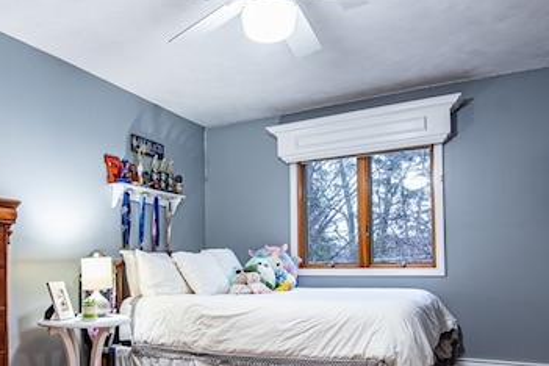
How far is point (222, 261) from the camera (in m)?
4.001
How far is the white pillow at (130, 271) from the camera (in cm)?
341.4
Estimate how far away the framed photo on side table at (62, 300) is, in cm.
283.2
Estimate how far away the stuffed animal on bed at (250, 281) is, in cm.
359.0
